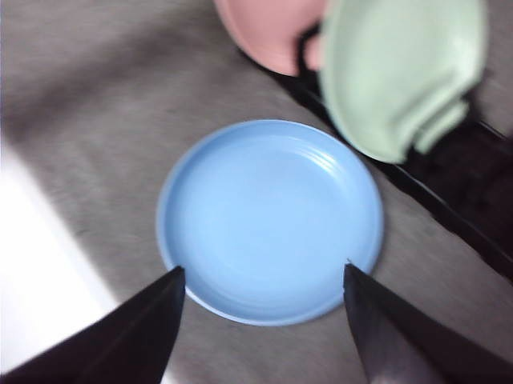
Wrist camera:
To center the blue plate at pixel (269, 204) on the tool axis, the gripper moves 6 mm right and 67 mm down.
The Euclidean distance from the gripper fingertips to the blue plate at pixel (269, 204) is 229 mm.
